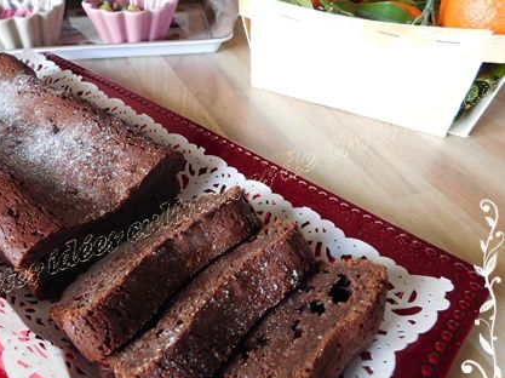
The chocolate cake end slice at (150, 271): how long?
0.095m
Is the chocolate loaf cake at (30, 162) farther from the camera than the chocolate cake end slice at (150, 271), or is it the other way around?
the chocolate loaf cake
